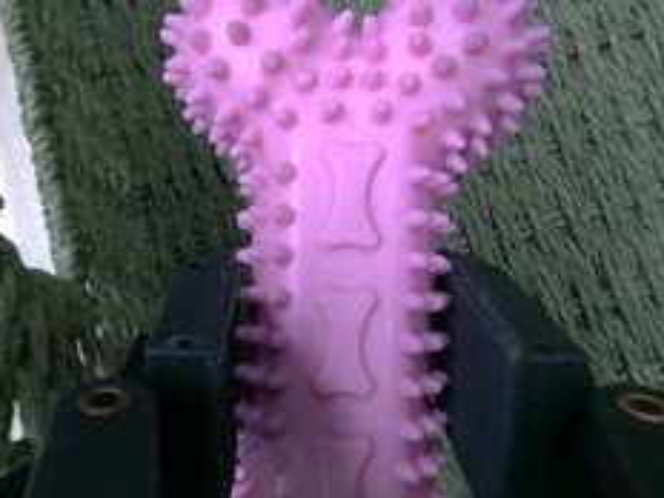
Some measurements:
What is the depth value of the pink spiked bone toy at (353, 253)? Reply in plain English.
The picture puts the pink spiked bone toy at (353, 253) at a depth of 0.076 metres.
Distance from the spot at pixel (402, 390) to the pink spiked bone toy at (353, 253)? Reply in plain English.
The real-world distance between the pink spiked bone toy at (353, 253) and the spot at pixel (402, 390) is approximately 0.017 metres.
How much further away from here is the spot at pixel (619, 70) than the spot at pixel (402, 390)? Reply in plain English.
The spot at pixel (619, 70) sits deeper in the scene than the spot at pixel (402, 390), by 0.130 metres.
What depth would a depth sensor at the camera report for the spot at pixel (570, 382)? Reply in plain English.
The camera is separated from the spot at pixel (570, 382) by 0.070 metres.
